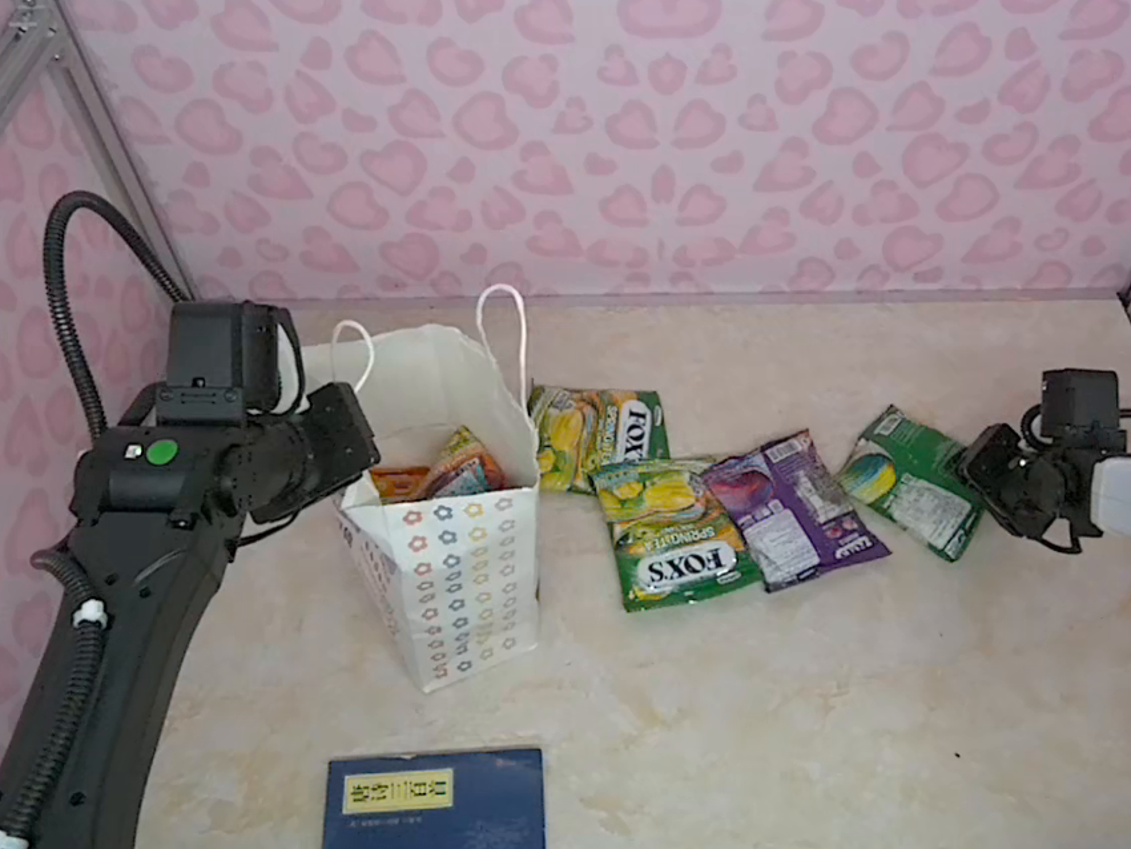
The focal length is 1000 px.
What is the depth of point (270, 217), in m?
1.163
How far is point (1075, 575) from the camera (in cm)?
99.9
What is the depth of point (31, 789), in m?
0.412
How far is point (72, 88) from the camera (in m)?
0.992
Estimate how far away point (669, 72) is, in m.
1.033
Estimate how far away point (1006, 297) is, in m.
1.254
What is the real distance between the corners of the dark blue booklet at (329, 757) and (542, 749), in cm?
18.3
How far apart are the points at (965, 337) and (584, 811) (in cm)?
71.6
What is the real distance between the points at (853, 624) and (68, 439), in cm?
81.3
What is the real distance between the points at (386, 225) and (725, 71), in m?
0.431
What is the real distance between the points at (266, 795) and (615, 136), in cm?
73.3
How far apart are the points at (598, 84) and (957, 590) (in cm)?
63.1
